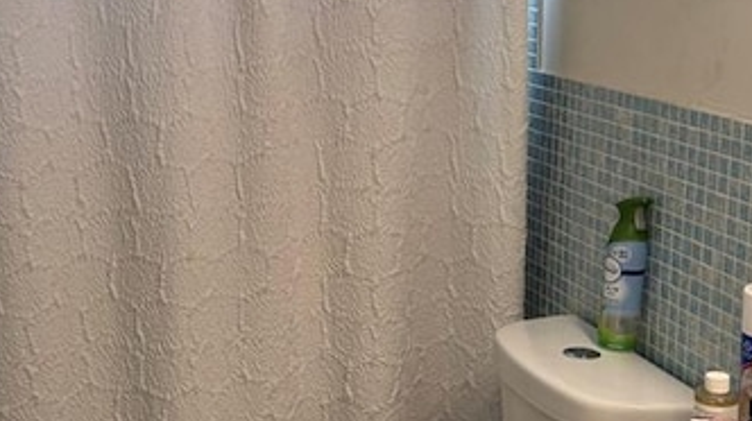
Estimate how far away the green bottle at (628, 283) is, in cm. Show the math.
Edge pixels: (632, 196), (617, 351)
Actual size ~ 23.4 cm
Apparent size = sqrt((632 - 617)**2 + (351 - 196)**2) = 156 px
Focal length ~ 1360 px
Depth = focal length * actual size / apparent size = 1360 * 23.4 / 156 = 204.0 cm
